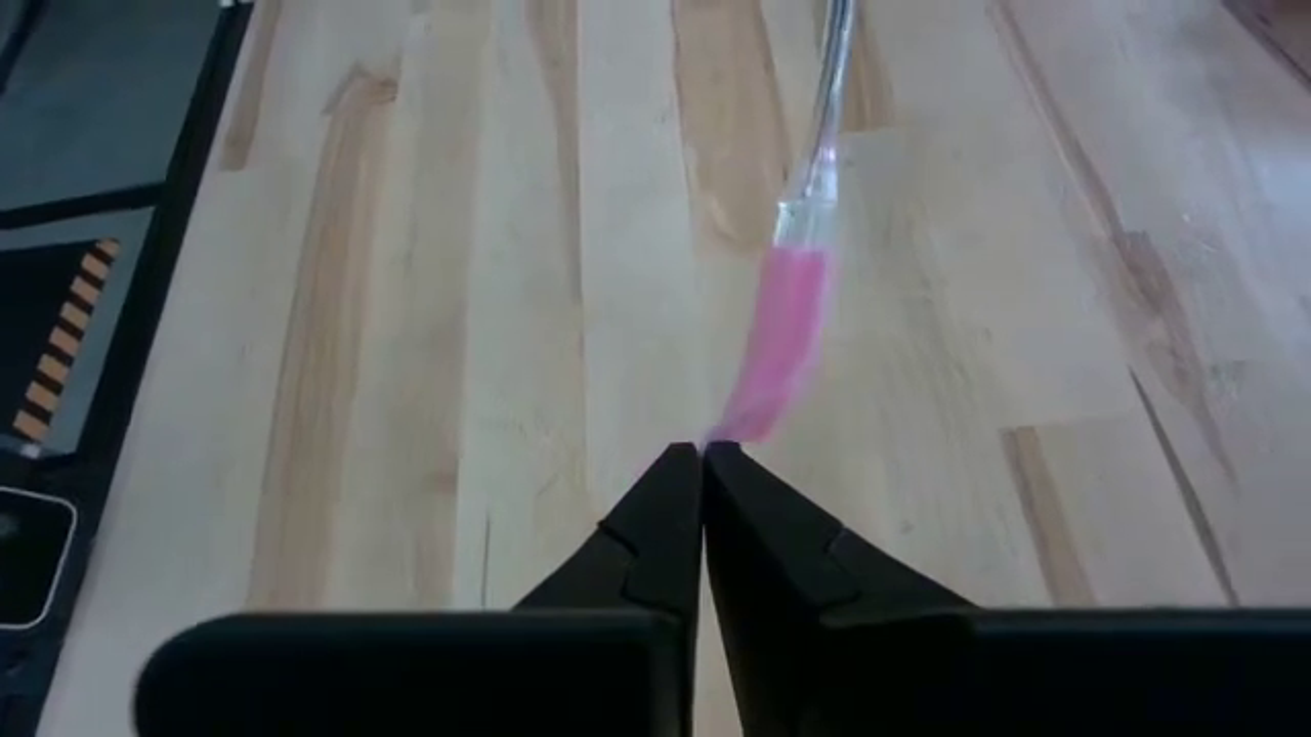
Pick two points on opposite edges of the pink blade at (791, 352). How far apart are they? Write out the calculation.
Real span ~ 2.2 cm
Endpoints: (751, 340), (813, 360)
Span in the image = sqrt((813 - 751)**2 + (360 - 340)**2) = 65 px
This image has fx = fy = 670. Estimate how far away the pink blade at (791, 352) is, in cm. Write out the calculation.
Distance from the camera = focal length * real span / span in the image = 670 * 2.2 / 65 = 22.7 cm
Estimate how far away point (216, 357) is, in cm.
27.0
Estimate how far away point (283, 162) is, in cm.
31.3
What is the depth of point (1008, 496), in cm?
19.9
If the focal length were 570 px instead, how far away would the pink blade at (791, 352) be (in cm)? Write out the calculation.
Distance from the camera = focal length * real span / span in the image = 570 * 2.2 / 65 = 19.3 cm
